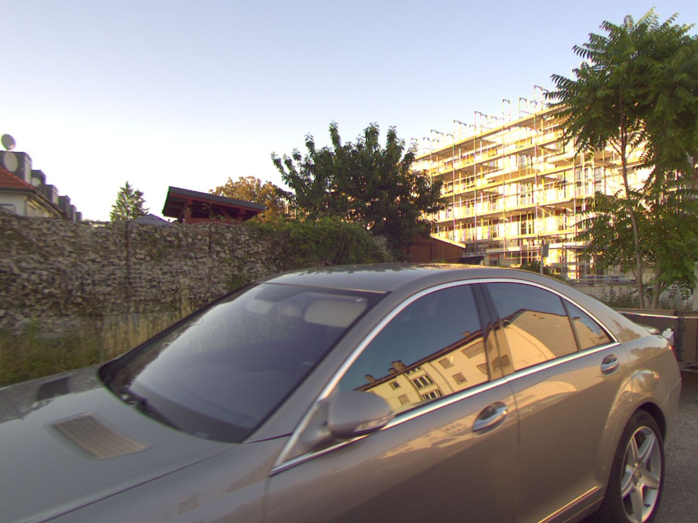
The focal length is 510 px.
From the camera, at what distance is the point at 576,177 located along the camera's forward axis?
34.9 meters

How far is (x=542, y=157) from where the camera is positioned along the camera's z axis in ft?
123

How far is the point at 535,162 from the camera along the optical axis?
38.2m

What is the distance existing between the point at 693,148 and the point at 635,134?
197 cm

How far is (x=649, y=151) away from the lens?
36.9ft

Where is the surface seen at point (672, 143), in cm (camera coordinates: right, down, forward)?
(611, -214, 931)

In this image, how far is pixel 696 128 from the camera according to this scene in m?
9.18

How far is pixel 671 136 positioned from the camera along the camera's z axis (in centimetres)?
946

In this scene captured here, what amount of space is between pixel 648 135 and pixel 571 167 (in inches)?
968

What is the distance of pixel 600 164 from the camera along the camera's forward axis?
30.0 m

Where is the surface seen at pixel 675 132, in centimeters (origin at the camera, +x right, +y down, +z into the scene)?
(594, -226, 896)

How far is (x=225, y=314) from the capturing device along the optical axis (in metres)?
2.81

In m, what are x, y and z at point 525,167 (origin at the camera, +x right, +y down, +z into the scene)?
(13.08, -6.65, 36.96)

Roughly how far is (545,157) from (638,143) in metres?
29.2

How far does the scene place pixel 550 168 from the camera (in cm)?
3311
